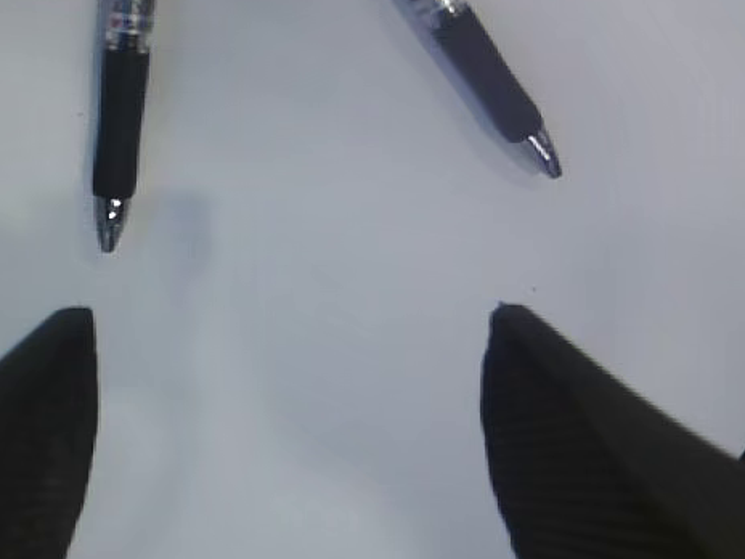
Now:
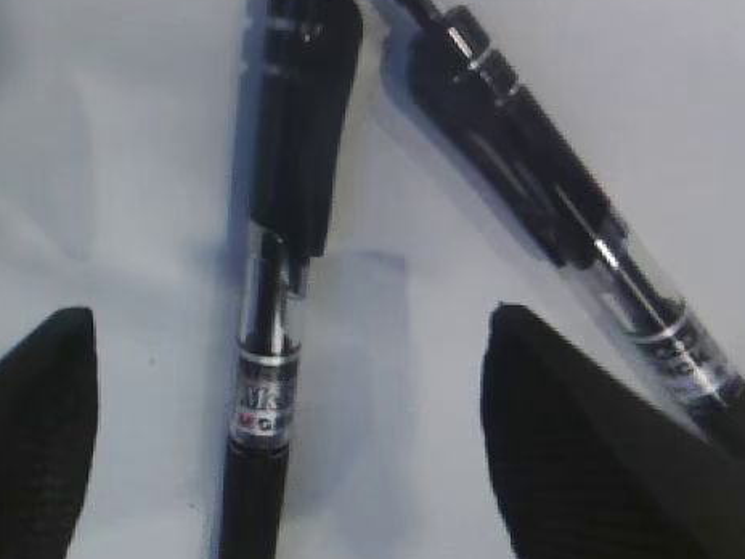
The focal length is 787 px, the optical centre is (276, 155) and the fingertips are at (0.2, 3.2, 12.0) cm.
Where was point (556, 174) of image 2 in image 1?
out of view
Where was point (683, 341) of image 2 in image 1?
out of view
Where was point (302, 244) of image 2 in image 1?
out of view
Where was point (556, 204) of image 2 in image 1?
out of view
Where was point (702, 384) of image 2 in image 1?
[439, 0]
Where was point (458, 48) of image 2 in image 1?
out of view
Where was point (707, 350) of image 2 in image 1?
out of view
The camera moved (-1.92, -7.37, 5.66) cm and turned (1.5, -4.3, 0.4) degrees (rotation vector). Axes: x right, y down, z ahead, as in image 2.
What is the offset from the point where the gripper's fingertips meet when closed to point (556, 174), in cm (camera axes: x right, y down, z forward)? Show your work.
Same point in image 1: out of view, so can't triangulate
Depth by eye ≈ 13.1 cm
Right of the camera = (x − centre x) × depth ÷ focal length = (556 − 276) × 13.1 ÷ 787 = 4.7 cm
Down from the camera = (y − centre y) × depth ÷ focal length = (174 − 155) × 13.1 ÷ 787 = 0.3 cm
Offset = (right, down, depth) − fingertips = (4.7, 0.3, 13.1) − (0.2, 3.2, 12.0) = (4.5, -2.9, 1.1) cm
Would closing now pinch that exact spot? no
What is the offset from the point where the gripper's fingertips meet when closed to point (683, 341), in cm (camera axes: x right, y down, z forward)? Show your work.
Same point in image 1: out of view, so can't triangulate
Depth by eye ≈ 13.7 cm
Right of the camera = (x − centre x) × depth ÷ focal length = (683 − 276) × 13.7 ÷ 787 = 7.1 cm
Down from the camera = (y − centre y) × depth ÷ focal length = (341 − 155) × 13.7 ÷ 787 = 3.2 cm
Offset = (right, down, depth) − fingertips = (7.1, 3.2, 13.7) − (0.2, 3.2, 12.0) = (6.9, 0.0, 1.7) cm
Would closing now pinch that exact spot? no
